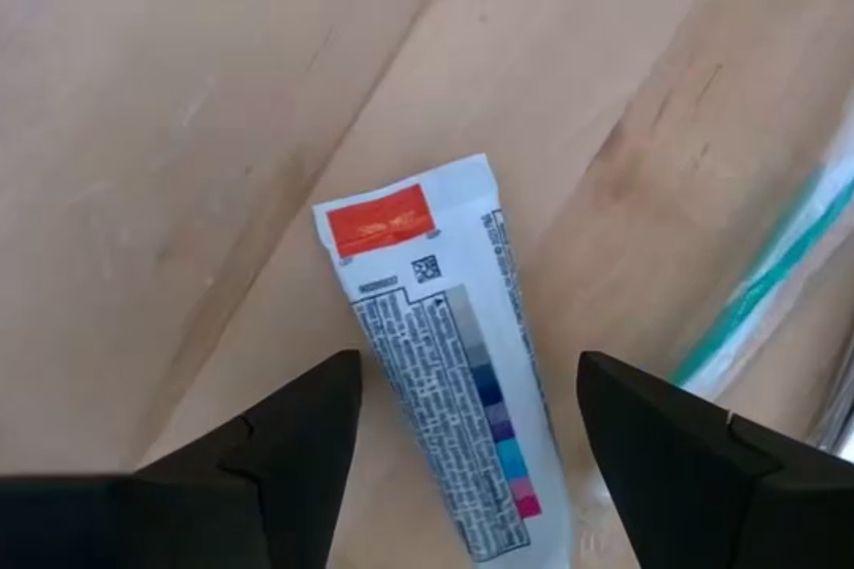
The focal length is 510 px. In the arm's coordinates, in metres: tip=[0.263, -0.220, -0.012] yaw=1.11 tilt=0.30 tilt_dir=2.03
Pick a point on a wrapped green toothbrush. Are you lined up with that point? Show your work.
Wrapped green toothbrush: at (778, 260)
Going straight down, the gripper lands at: (474, 378)
Offset right in the image ≈ 0.064 m
Offset up in the image ≈ 0.025 m
Image right, in the arm's axes = (cos(yaw), sin(yaw)) = (cos(1.11), sin(1.11)) = (0.445, 0.896)
Image up, in the arm's axes = (-sin(yaw), cos(yaw)) = (-0.896, 0.445)
Move = offset right · image right + offset up · image up = 0.064 · (0.445, 0.896) + 0.025 · (-0.896, 0.445) = (0.006, 0.068) m
Goal = tip + move = (0.263, -0.220) + (0.006, 0.068) = (0.269, -0.152) m
Distance to move = √(0.006² + 0.068²) = 0.068 m
Lined up (within 0.02 m)? 0.068 ≥ 0.02, so no
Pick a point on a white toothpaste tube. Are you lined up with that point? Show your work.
White toothpaste tube: at (438, 356)
Going straight down, the gripper lands at: (474, 378)
Offset right in the image ≈ -0.010 m
Offset up in the image ≈ 0.009 m
Image right, in the arm's axes = (cos(yaw), sin(yaw)) = (cos(1.11), sin(1.11)) = (0.445, 0.896)
Image up, in the arm's axes = (-sin(yaw), cos(yaw)) = (-0.896, 0.445)
Move = offset right · image right + offset up · image up = -0.010 · (0.445, 0.896) + 0.009 · (-0.896, 0.445) = (-0.013, -0.005) m
Goal = tip + move = (0.263, -0.220) + (-0.013, -0.005) = (0.250, -0.225) m
Distance to move = √((-0.013)² + (-0.005)²) = 0.014 m
Lined up (within 0.02 m)? 0.014 < 0.02, so yes
